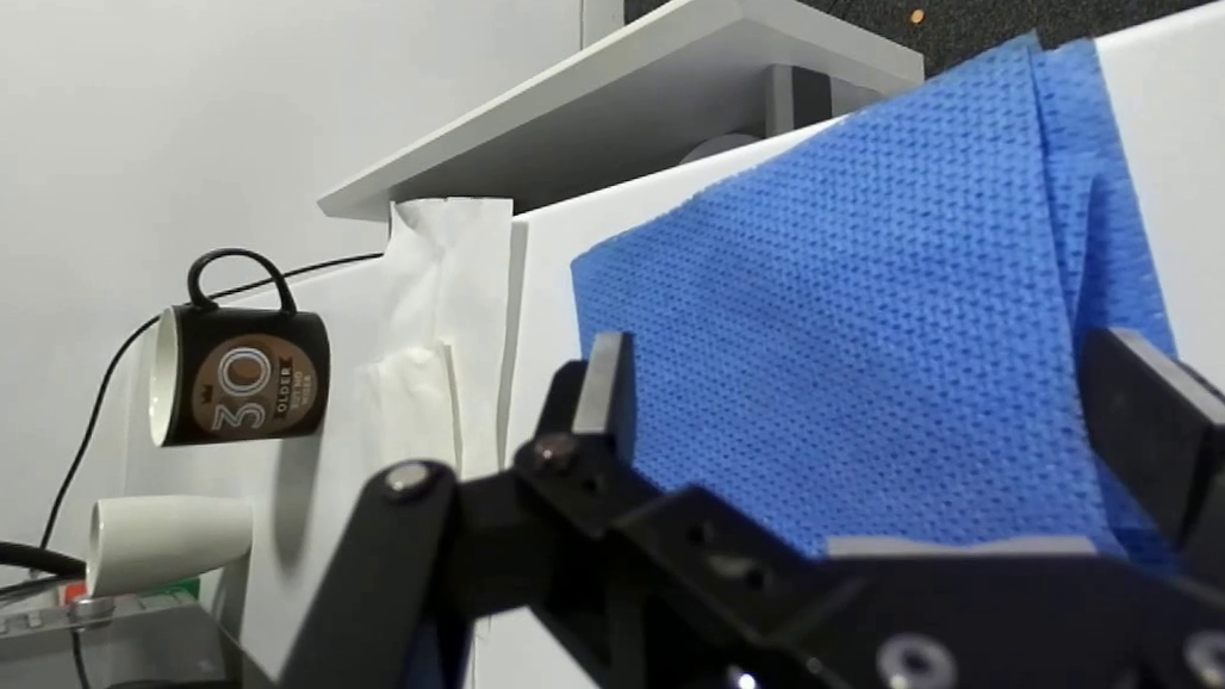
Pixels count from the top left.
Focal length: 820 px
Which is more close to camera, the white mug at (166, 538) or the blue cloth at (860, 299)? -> The blue cloth is nearer.
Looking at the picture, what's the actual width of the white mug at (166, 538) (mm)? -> 64 millimetres, roughly.
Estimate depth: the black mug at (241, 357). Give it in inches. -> Estimated at 20.0 inches.
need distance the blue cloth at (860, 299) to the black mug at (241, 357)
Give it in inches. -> Close to 17.6 inches.
